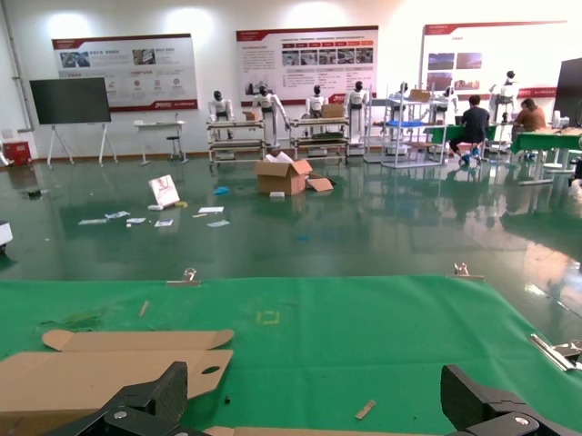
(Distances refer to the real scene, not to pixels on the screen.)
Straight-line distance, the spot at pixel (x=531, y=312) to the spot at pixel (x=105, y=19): 7.6m.
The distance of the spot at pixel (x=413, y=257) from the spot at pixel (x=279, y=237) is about 1.2m.
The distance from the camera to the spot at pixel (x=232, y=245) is 3.2m.
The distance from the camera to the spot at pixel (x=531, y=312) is 2.2m.
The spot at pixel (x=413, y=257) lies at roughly 3.0m from the camera.
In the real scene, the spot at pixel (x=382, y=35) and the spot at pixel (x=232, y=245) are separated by 5.4m, point to point.
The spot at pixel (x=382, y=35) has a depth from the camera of 6.5m.
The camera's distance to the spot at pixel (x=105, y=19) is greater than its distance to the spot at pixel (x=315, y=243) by 3.0m.
